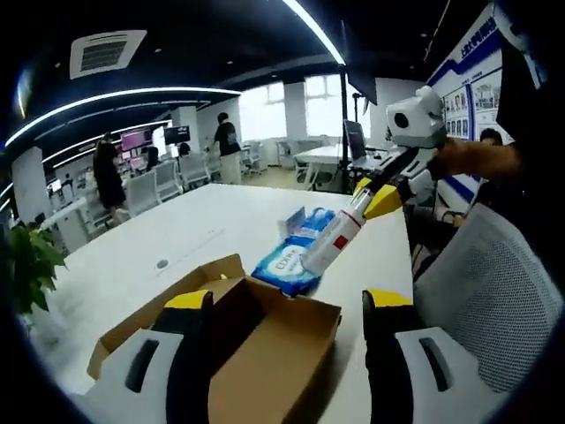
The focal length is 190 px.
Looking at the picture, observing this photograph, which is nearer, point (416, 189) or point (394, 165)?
point (416, 189)

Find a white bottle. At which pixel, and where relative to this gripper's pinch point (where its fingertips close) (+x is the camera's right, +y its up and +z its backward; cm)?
(336, 243), offset (5.6, 1.3, -7.8)

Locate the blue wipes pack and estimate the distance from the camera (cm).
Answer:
[289, 262], 38.0 cm

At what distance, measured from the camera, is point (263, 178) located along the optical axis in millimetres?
4361

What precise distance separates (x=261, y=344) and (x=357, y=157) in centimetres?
99.1

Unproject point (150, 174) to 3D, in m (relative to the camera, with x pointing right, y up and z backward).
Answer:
(-1.539, 0.392, -1.624)

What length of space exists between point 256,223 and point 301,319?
41.8 centimetres

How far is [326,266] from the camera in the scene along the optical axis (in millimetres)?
209

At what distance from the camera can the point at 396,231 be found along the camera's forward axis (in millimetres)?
507

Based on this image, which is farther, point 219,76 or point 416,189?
point 219,76

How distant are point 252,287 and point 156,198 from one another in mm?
2176

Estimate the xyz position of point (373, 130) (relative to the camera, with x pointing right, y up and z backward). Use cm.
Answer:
(206.8, 194.5, -393.8)

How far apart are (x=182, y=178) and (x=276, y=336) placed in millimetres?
3284

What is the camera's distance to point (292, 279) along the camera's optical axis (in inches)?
13.05

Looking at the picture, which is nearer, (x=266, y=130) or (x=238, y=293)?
(x=238, y=293)

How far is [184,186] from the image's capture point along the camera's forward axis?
9.537 feet

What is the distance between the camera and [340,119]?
14.409ft

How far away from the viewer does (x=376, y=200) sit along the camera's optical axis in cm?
19.3

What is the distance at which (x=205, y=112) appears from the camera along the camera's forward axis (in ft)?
19.228
